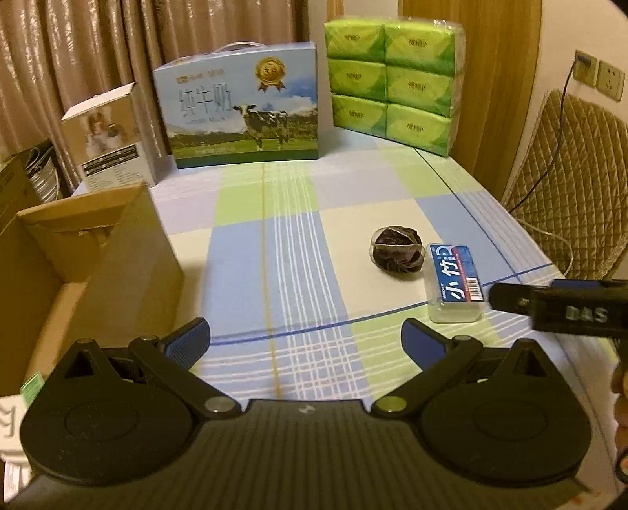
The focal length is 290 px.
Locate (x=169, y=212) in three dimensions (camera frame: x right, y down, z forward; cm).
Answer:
(-20.9, -5.5, 41.3)

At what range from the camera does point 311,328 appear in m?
0.270

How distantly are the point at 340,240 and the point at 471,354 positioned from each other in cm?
28.1

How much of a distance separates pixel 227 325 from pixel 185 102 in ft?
1.242

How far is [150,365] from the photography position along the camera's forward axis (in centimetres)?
7.4

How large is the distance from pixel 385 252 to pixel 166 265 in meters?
0.219

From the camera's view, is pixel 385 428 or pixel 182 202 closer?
pixel 385 428

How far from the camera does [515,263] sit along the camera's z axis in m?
0.310

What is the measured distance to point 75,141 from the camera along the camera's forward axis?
351 mm

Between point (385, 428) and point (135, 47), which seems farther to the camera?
point (135, 47)

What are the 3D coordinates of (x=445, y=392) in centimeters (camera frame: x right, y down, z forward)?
(3.4, 3.5, 6.0)

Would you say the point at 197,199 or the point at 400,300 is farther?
the point at 197,199

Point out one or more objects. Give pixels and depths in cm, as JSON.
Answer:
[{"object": "small white box", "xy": [114, 137], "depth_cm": 38.4}, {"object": "open cardboard box", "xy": [90, 255], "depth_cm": 27.5}, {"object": "checked cloth", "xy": [298, 220], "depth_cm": 38.5}]

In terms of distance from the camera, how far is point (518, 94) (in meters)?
0.611

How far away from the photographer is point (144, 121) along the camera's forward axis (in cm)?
42.0

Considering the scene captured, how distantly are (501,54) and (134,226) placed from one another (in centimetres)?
88.1

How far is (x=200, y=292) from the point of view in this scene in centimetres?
30.5

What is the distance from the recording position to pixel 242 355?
25.2 cm
